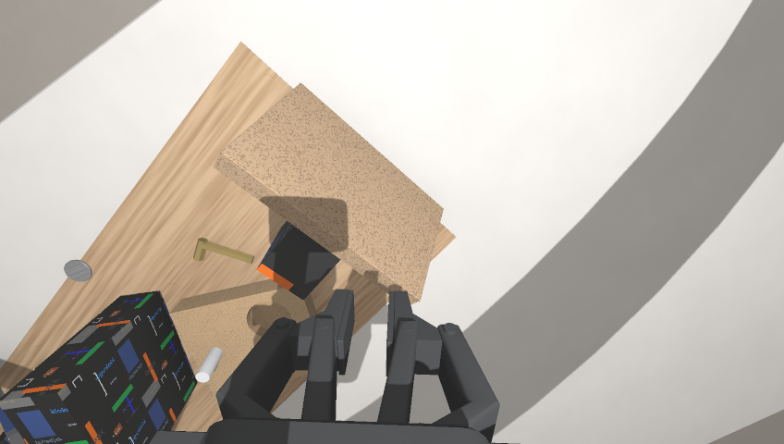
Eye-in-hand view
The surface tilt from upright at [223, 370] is 90 deg.
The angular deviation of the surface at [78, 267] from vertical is 90 deg.
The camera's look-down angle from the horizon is 68 deg.
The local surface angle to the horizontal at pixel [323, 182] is 59 deg.
